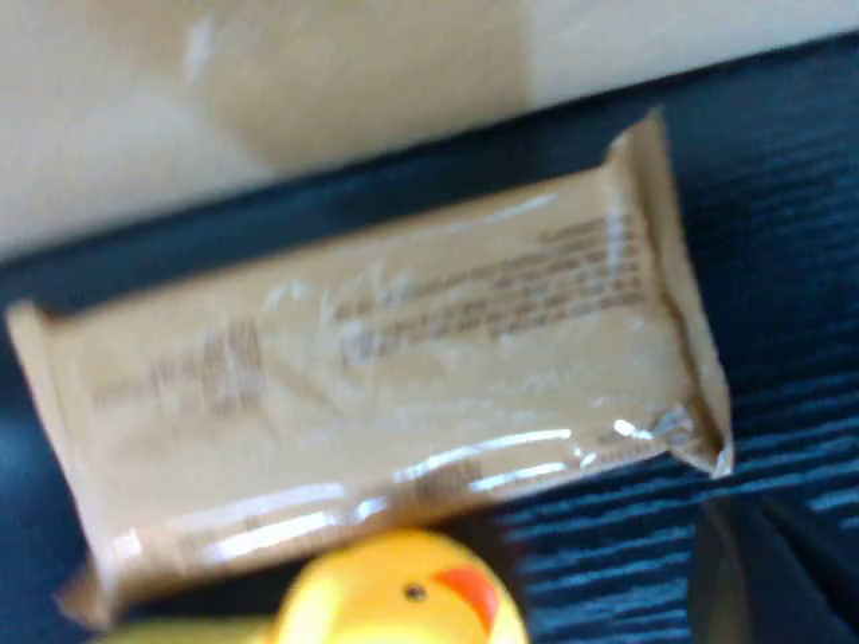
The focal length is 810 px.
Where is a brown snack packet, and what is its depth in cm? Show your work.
Location: (391, 364)
Edges: (54, 449), (696, 291)
Apparent span = sqrt((696 - 54)**2 + (449 - 291)**2) = 661 px
True span ~ 12.8 cm
Distance = focal length * true span / apparent span = 810 * 12.8 / 661 = 15.7 cm
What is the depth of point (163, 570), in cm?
15.8
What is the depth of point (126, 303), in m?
0.165
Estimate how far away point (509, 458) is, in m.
0.147
